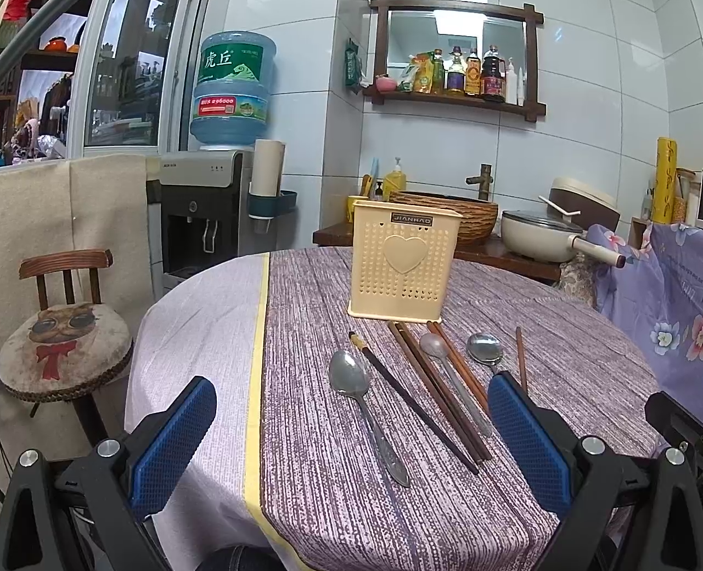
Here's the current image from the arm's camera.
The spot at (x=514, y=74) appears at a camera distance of 102.9 cm.
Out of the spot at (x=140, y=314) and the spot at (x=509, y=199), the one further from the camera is the spot at (x=509, y=199).
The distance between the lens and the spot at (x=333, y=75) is 97.9 cm.
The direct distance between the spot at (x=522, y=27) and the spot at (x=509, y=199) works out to 81.4 cm.
